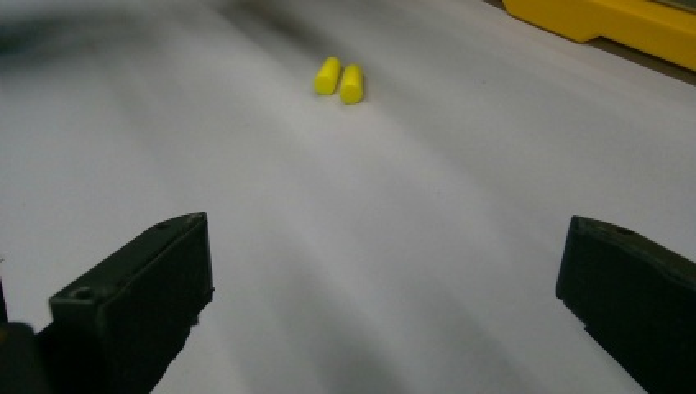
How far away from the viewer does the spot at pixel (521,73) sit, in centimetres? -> Roughly 19.2 cm from the viewpoint.
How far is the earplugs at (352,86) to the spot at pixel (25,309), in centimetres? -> I get 18.0 cm.
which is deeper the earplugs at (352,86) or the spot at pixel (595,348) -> The more distant is the earplugs at (352,86).
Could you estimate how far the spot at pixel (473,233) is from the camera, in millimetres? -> That's 144 mm.
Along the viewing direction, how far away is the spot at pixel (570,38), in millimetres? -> Its depth is about 206 mm.
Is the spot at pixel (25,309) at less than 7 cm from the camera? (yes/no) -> no
